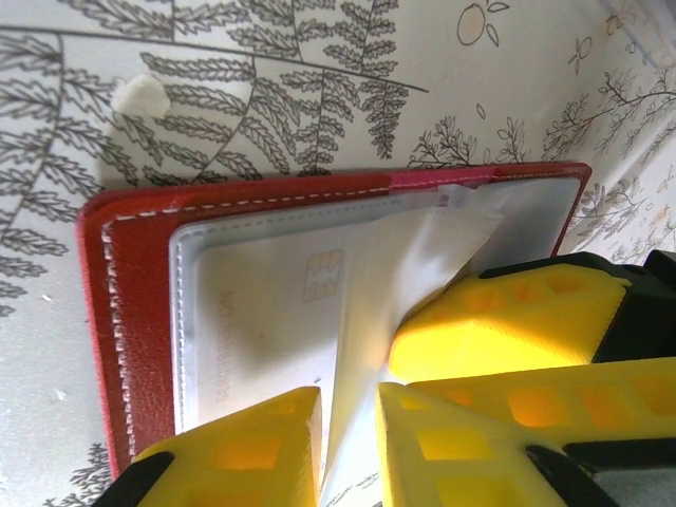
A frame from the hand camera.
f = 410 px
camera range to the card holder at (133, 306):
69 millimetres
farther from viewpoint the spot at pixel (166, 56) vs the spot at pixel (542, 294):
the spot at pixel (542, 294)
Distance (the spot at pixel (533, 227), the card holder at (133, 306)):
128 millimetres
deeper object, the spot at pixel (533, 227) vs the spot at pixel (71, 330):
the spot at pixel (533, 227)
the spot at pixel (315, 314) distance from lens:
95 millimetres
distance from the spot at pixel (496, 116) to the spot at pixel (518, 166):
23 millimetres
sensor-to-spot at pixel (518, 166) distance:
123 millimetres
